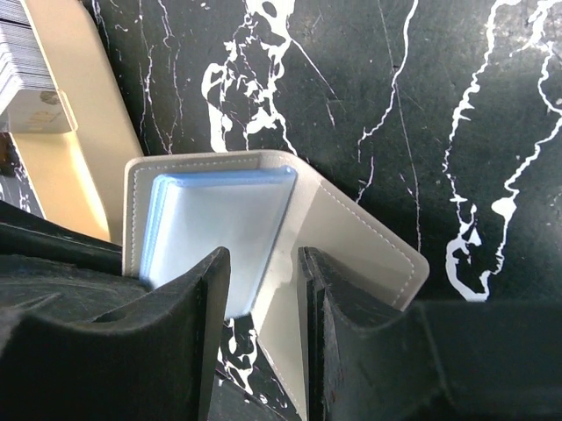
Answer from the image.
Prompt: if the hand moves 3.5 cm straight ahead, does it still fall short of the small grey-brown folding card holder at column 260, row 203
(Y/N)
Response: N.

